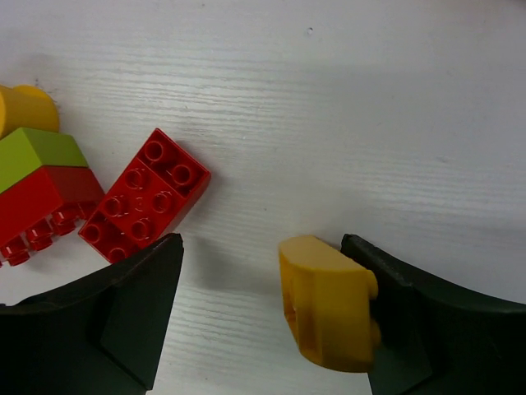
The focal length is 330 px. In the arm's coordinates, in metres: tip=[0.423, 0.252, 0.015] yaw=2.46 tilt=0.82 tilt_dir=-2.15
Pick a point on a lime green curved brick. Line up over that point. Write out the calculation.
Lime green curved brick: pixel (28, 150)
Spot straight below the gripper: (262, 238)
Gap right in the image ≈ -0.095 m
Gap up in the image ≈ 0.041 m
Image right, in the arm's axes = (cos(yaw), sin(yaw)) = (cos(2.46), sin(2.46)) = (-0.777, 0.630)
Image up, in the arm's axes = (-sin(yaw), cos(yaw)) = (-0.630, -0.777)
Move = gap right * image right + gap up * image up = -0.095 * (-0.777, 0.630) + 0.041 * (-0.630, -0.777) = (0.048, -0.092) m
Target = tip + move = (0.423, 0.252) + (0.048, -0.092) = (0.471, 0.160) m
Length of the move = sqrt(0.048^2 + (-0.092)^2) = 0.104 m
Lined up before the move (within 0.02 m)? 0.104 >= 0.02, so no
